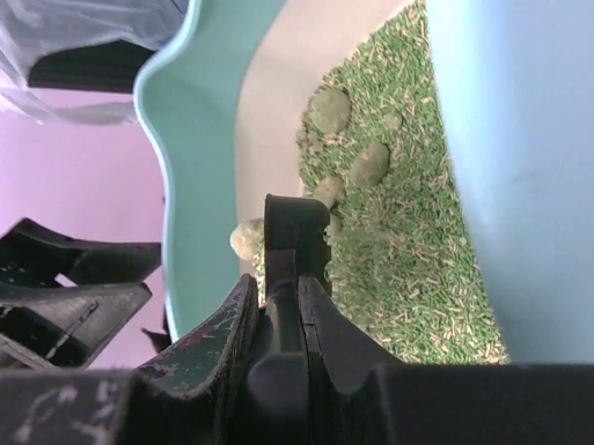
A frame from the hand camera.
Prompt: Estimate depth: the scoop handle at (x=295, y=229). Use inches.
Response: 7.3in, roughly.

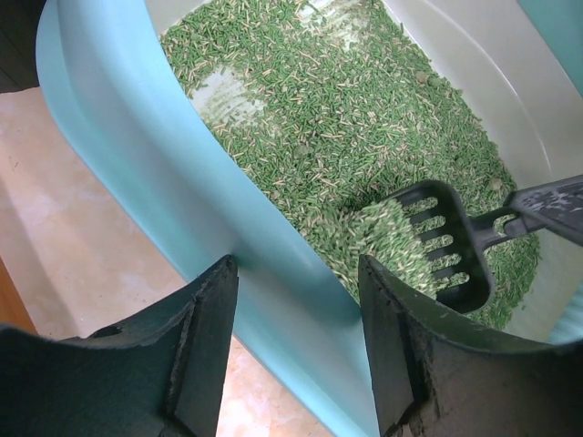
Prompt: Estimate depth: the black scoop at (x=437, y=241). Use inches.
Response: 10.5in, roughly.

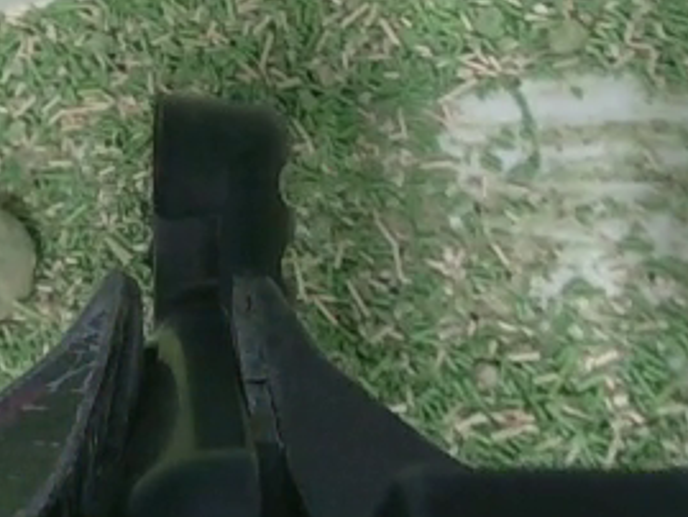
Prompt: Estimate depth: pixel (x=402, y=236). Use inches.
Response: 10.7in, roughly.

